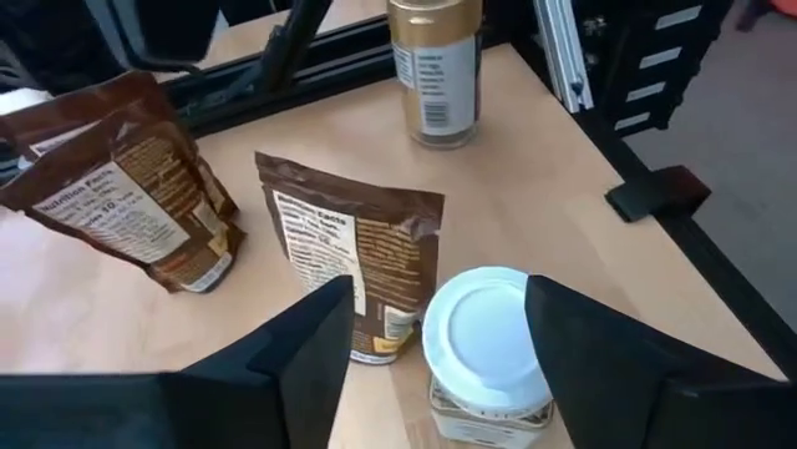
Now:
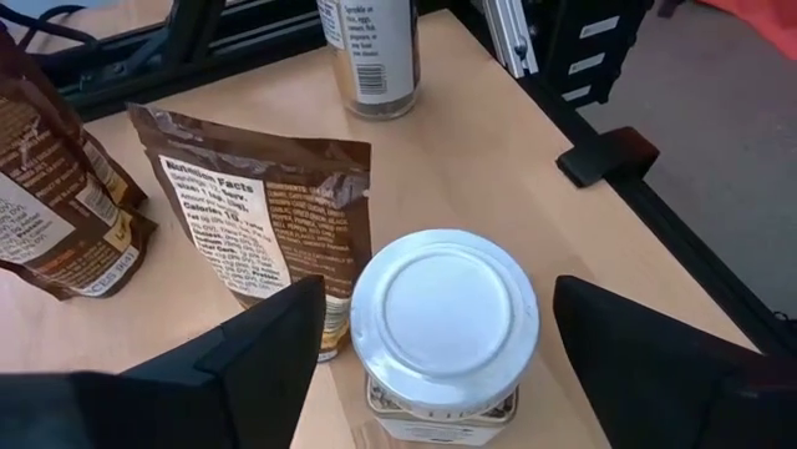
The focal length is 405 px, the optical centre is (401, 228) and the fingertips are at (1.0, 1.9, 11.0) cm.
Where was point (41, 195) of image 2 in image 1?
[169, 209]
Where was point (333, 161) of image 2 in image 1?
[413, 207]
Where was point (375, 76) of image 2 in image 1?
[440, 112]
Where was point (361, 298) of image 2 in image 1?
[432, 316]
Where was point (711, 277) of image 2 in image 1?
[752, 314]
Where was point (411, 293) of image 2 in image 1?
[471, 316]
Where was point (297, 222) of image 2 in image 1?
[378, 250]
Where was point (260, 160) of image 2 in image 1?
[353, 200]
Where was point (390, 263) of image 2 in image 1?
[455, 292]
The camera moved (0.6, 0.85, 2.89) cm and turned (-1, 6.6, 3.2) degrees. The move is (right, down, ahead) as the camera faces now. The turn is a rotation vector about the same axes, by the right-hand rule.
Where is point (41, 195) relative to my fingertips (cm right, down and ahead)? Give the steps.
Same point in image 1: (169, 209)
Lens distortion: small
Corrected for the turn = (169, 209) rotated by (1, -6.6, -3.2) degrees = (101, 216)
Disparity in x = 101 - 41 = 60 px
Pixels from centre = 101 - 401 = -300 px
Depth = (focal length * move right - pixels from centre * move ahead) / disparity = (405 * 0.6 - (-300) * 2.89) / 60 = (243 - (-867)) / 60 = 1110 / 60 = 18.5 cm
Right of the camera ~ -16.7 cm
Down from the camera ~ -1.5 cm
From the fingertips = (right, down, depth) - fingertips = (-16.7, -1.5, 18.5) - (1.0, 1.9, 11.0) = (-17.7, -3.4, 7.5) cm
If I closed now, would that point be between the fingertips? no
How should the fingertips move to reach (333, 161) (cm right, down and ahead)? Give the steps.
Same point in image 1: (413, 207)
Lens distortion: small
Corrected for the turn = (413, 207) rotated by (1, -6.6, -3.2) degrees = (365, 200)
Disparity in y = 200 - 161 = 39 px
Pixels from centre = 200 - 228 = -28 px
Depth = (focal length * move down - pixels from centre * move ahead) / disparity = (405 * 0.85 - (-28) * 2.89) / 39 = (344.25 - (-80.92)) / 39 = 425.17 / 39 = 10.9 cm
Right of the camera = (x - centre x) * depth / focal length = (333 - 401) * 10.9 / 405 = -1.8 cm
Down from the camera = (y - centre y) * depth / focal length = (161 - 228) * 10.9 / 405 = -1.8 cm
From the fingertips = (right, down, depth) - fingertips = (-1.8, -1.8, 10.9) - (1.0, 1.9, 11.0) = (-2.8, -3.7, -0.1) cm
If I closed now, would that point be between the fingertips? no
